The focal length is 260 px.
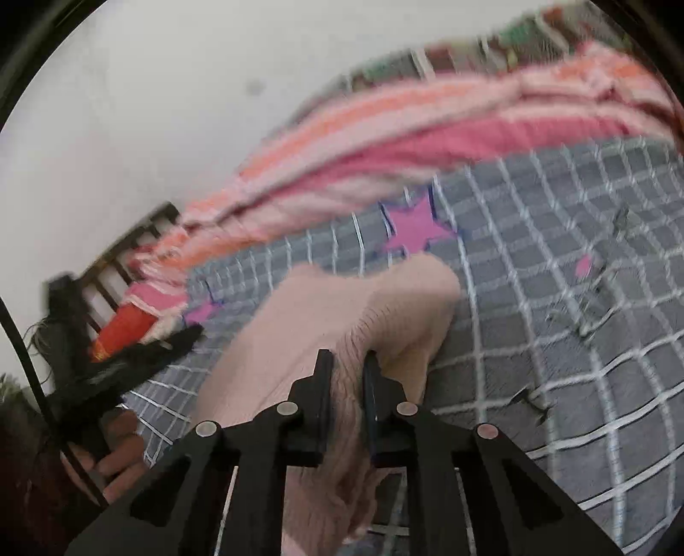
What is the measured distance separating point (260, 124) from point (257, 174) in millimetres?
329

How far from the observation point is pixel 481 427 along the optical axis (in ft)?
0.22

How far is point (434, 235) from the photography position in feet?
0.97

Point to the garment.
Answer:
[354, 324]

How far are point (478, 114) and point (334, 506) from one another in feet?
1.29

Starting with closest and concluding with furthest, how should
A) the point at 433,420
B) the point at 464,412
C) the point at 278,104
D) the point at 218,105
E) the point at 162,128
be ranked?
the point at 433,420 < the point at 464,412 < the point at 278,104 < the point at 218,105 < the point at 162,128

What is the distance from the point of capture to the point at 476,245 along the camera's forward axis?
254 mm

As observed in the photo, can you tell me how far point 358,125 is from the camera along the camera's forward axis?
1.071 ft

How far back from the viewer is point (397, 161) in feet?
1.04

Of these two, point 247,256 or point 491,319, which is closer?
point 491,319

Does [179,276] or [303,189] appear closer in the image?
[303,189]

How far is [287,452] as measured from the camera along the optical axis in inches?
2.58

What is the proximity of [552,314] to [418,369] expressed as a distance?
4.46 inches

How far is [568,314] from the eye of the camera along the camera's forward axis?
0.14 metres

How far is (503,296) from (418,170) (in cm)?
20.5

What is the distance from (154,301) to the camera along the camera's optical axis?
736 mm

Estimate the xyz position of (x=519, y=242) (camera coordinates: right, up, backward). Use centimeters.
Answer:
(17.2, 4.9, -22.1)

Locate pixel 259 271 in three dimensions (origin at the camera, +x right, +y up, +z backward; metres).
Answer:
(-0.156, 0.036, -0.450)
